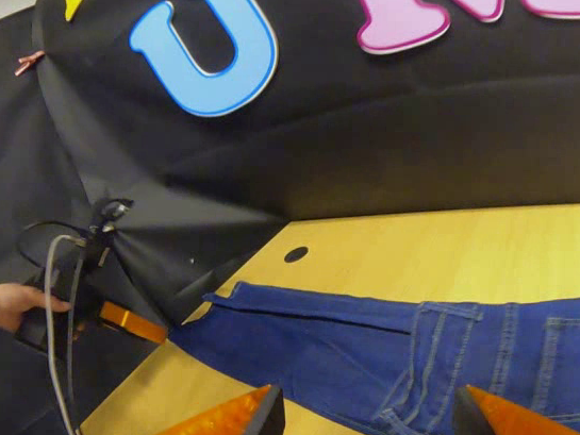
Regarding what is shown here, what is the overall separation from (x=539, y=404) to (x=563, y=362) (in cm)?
4.5

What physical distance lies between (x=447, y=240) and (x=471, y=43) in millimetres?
333

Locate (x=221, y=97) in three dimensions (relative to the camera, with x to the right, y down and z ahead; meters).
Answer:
(-0.131, -0.248, 0.579)

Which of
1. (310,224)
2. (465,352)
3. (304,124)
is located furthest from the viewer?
(310,224)

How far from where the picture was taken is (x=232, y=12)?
1.484 feet

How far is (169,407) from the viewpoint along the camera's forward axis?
45.3 centimetres

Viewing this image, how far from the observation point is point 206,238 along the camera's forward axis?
3.163 feet

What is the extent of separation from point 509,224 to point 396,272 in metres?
0.195

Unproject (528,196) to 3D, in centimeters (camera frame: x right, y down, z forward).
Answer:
(35.3, -4.6, 42.0)

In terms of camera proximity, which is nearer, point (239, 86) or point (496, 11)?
point (496, 11)

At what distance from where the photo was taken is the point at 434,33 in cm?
33.3

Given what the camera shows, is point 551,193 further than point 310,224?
No

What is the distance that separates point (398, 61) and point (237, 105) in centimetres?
29.7

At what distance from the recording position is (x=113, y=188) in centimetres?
93.6

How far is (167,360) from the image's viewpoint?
0.573 meters

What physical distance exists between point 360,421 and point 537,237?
359 mm

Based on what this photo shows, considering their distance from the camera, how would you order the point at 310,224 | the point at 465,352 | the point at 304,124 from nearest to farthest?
the point at 465,352
the point at 304,124
the point at 310,224

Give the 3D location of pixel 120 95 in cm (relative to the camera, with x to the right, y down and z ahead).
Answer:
(-42.6, -34.3, 71.2)

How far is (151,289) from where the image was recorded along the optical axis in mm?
1128

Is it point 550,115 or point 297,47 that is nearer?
point 550,115

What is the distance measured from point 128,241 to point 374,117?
3.008 ft

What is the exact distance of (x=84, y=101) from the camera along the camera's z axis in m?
0.775

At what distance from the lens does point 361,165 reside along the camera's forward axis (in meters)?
0.555
